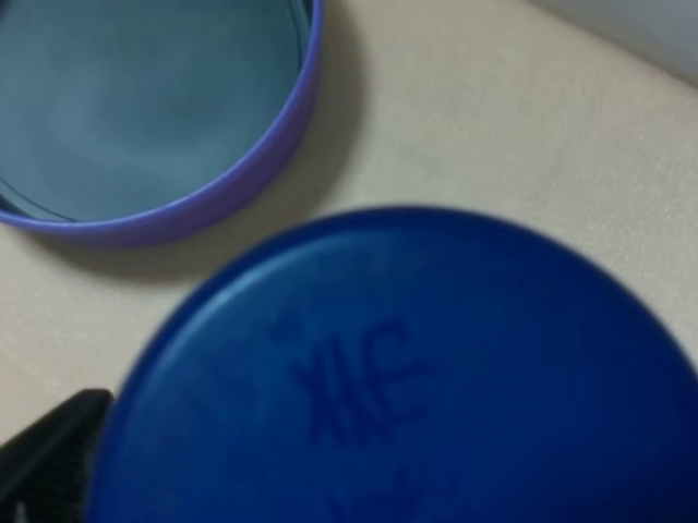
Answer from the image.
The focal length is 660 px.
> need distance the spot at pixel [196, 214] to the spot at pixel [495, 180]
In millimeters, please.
Roughly 101 millimeters
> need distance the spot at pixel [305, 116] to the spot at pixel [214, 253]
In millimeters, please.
Roughly 55 millimeters
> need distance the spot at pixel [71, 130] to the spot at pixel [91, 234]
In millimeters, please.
Roughly 61 millimeters
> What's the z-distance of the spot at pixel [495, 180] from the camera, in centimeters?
Roughly 22.8 centimeters
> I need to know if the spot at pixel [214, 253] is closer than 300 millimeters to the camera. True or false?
True
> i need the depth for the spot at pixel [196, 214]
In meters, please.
Roughly 0.200 meters
